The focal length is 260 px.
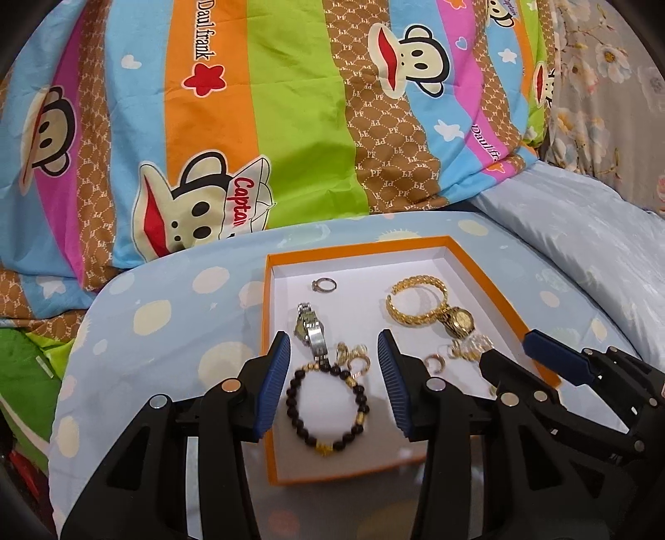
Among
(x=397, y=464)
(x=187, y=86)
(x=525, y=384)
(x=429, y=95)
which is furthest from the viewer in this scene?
(x=429, y=95)

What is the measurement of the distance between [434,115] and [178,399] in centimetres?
56.4

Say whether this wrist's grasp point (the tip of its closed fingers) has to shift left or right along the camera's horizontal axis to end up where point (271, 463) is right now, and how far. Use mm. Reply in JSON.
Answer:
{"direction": "left", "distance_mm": 32}

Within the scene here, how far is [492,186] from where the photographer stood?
398 mm

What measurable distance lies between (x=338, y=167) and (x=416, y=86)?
0.849 feet

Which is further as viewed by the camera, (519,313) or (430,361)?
(519,313)

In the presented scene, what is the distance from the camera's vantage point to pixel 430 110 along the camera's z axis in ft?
1.311

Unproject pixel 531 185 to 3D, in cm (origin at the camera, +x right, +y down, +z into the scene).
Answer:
(45.0, -19.1, 42.6)

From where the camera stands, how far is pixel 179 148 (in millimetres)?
268

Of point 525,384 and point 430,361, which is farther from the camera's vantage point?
point 430,361

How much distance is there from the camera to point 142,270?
0.924 ft

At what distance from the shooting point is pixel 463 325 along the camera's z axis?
0.192 m

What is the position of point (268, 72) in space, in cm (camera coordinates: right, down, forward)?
(-10.0, -30.9, 30.4)

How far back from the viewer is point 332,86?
330 millimetres

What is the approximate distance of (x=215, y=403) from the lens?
0.214ft

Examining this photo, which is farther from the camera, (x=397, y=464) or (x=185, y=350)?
(x=185, y=350)

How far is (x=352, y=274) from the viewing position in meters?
0.267

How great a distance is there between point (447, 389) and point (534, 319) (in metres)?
0.219

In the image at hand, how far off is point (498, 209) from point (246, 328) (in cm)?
40.6

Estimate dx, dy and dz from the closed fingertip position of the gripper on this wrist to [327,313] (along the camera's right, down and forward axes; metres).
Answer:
(-0.004, 0.004, 0.096)

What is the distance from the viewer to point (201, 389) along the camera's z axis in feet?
0.533

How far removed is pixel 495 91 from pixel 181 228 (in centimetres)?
77.2

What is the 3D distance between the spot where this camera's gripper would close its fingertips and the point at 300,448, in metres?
0.081

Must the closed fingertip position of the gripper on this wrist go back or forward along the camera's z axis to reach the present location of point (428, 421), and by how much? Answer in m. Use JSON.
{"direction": "back", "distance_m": 0.067}

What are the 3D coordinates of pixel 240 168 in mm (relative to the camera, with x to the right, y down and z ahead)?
(-125, -137, 312)

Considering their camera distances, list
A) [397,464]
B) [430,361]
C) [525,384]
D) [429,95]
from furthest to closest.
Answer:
1. [429,95]
2. [430,361]
3. [397,464]
4. [525,384]

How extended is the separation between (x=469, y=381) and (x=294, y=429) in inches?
5.29
